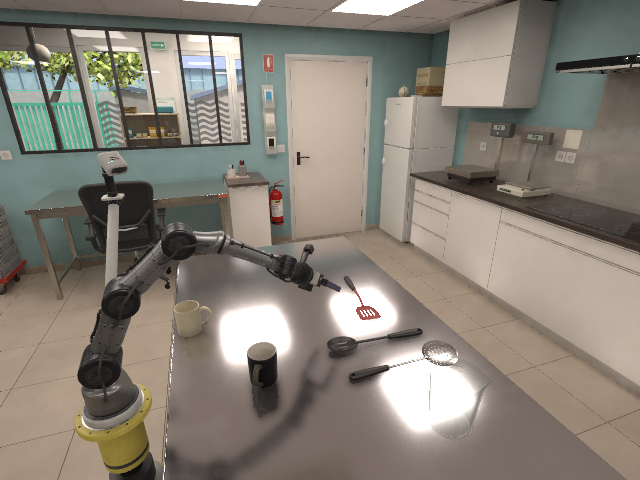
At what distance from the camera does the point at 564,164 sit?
2.857m

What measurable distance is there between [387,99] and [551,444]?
3952 mm

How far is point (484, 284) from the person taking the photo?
3052 mm

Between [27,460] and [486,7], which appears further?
[486,7]

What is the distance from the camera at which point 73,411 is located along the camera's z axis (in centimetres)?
199.4

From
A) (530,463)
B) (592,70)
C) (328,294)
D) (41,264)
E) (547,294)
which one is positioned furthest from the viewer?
(41,264)

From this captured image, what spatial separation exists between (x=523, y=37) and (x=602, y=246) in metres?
1.758

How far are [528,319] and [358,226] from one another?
239.5 centimetres

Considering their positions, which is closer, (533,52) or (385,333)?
(385,333)

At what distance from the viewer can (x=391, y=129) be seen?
4127mm

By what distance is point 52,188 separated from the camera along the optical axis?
3.429 m

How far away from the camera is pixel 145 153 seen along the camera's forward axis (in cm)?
358.8

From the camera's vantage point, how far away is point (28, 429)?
74.25 inches

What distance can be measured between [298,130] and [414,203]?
154.3 cm

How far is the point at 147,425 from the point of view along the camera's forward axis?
6.246 ft

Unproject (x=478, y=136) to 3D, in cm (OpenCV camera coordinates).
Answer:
(165.3, -107.9, 368.3)

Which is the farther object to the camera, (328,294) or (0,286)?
(0,286)

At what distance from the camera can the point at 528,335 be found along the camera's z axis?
8.555 ft

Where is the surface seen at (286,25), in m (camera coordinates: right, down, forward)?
(-0.342, -2.191, 3.608)

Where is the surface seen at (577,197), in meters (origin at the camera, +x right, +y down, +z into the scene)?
(2.035, -0.336, 2.791)

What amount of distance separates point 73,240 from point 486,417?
3.991 m

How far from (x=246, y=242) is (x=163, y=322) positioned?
1.179 meters

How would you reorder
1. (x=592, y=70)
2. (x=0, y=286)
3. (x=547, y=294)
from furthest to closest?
(x=0, y=286), (x=547, y=294), (x=592, y=70)
